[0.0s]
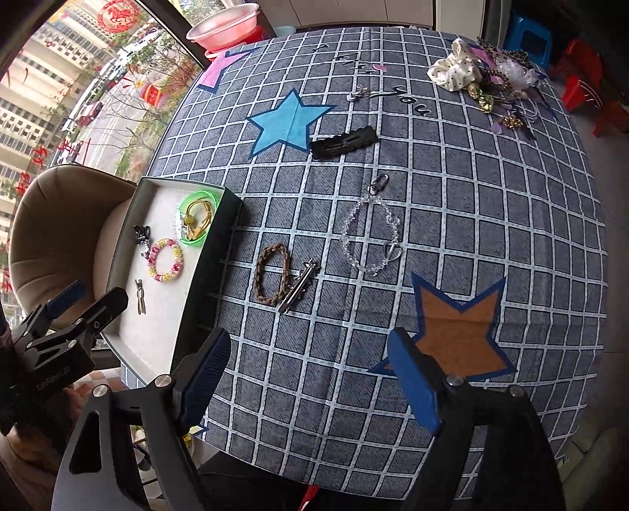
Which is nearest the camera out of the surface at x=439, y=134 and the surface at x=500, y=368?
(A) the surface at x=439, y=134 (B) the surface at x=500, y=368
(B)
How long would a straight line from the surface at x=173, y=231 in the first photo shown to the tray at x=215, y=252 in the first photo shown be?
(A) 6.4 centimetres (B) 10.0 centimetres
(B)
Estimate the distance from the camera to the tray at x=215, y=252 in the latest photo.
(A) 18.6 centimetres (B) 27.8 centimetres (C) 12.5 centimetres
(B)
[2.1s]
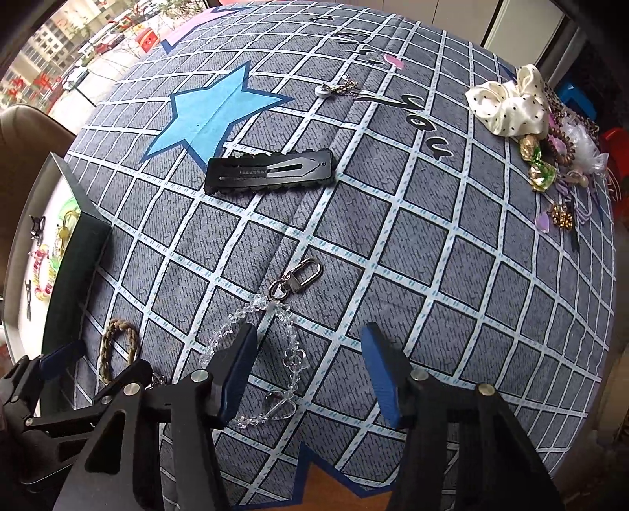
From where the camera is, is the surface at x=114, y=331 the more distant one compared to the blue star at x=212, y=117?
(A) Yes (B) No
(B)
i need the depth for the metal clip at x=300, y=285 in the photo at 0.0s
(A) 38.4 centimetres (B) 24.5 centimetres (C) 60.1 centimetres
(B)
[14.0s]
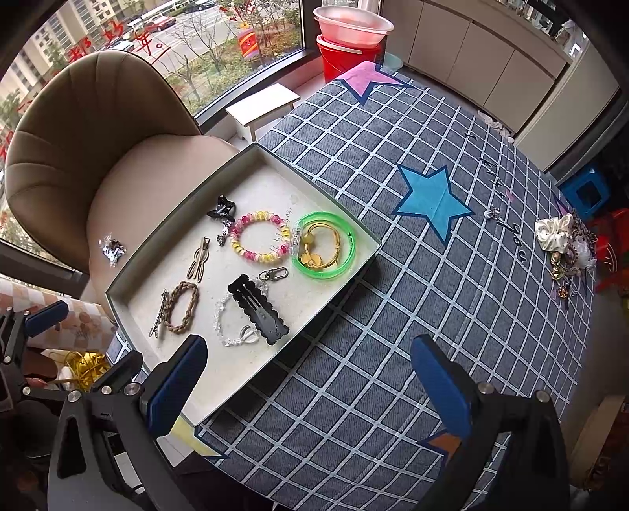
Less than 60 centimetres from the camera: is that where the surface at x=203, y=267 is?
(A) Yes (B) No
(A)
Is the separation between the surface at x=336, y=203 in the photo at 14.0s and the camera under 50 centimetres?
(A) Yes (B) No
(A)
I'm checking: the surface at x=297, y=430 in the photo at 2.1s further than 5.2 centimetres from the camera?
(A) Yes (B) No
(A)
